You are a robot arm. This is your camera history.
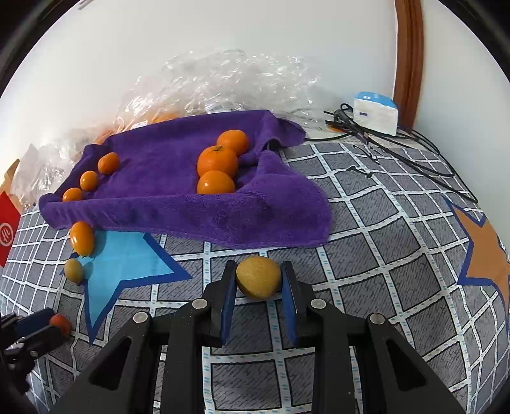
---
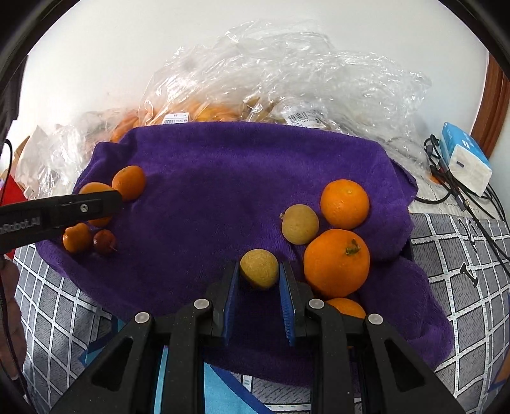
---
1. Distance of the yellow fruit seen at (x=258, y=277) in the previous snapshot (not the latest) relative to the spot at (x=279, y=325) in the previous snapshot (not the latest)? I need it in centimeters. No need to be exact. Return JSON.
{"answer_cm": 4}
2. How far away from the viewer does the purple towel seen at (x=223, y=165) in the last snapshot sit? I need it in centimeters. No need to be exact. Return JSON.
{"answer_cm": 20}
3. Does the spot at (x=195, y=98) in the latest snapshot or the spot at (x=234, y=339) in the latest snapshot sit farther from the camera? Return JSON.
{"answer": "spot at (x=195, y=98) in the latest snapshot"}
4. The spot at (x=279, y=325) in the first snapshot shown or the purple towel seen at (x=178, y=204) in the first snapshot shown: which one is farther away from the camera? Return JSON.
{"answer": "purple towel seen at (x=178, y=204) in the first snapshot shown"}
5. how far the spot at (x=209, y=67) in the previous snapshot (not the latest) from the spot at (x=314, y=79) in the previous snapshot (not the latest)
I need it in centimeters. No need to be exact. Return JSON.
{"answer_cm": 21}
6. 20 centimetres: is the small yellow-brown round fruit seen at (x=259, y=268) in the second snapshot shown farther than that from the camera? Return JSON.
{"answer": false}
